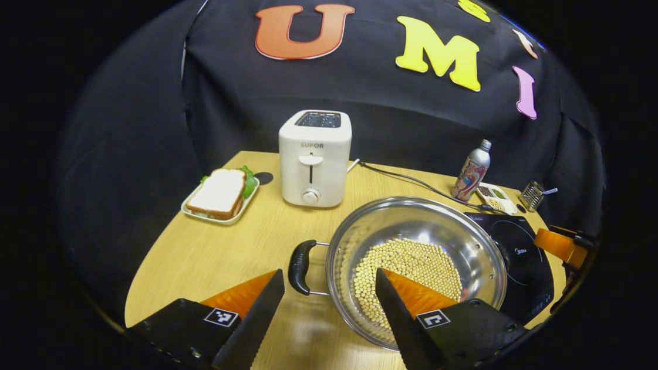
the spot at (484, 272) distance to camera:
7 in
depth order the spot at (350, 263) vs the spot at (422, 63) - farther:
the spot at (422, 63)
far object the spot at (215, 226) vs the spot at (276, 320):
the spot at (215, 226)
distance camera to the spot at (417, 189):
17 in
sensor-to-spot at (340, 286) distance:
7 in
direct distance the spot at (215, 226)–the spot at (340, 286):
10 in
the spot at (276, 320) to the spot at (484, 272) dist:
12 in
